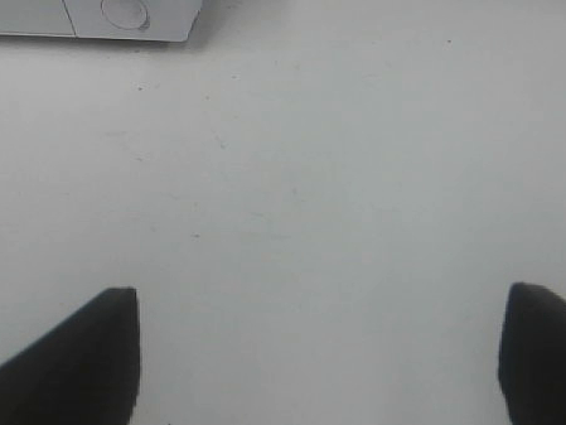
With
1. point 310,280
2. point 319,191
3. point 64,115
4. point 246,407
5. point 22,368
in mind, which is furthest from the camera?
point 64,115

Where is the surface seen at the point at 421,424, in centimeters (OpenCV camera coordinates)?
(7.5, 11.4, 34.8)

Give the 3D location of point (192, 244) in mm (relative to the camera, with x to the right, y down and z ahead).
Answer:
(-60, 20, 423)

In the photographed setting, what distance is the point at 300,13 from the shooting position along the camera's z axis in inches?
22.27

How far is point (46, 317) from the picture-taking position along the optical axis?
15.65 inches

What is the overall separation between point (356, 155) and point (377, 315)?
13.0 centimetres

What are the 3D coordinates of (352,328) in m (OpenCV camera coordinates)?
(0.042, 0.069, 0.383)

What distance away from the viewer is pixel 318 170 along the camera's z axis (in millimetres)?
455

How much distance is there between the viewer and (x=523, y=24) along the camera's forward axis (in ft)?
1.808

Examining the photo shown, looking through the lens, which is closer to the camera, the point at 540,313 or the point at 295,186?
the point at 540,313

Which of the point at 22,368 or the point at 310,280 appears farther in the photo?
the point at 310,280

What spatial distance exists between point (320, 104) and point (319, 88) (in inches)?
0.71

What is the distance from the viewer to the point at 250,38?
545 millimetres

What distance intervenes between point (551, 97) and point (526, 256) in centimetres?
16.1

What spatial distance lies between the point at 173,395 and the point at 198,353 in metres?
0.026

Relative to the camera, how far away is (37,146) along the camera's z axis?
18.84 inches

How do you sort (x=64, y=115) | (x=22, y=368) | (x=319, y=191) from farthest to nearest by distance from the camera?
(x=64, y=115) → (x=319, y=191) → (x=22, y=368)

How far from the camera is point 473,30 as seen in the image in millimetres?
546

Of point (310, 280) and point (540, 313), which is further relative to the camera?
point (310, 280)

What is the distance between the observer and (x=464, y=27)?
1.803 feet

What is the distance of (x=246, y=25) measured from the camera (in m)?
0.556

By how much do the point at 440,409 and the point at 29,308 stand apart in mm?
251

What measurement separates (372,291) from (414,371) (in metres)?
0.055
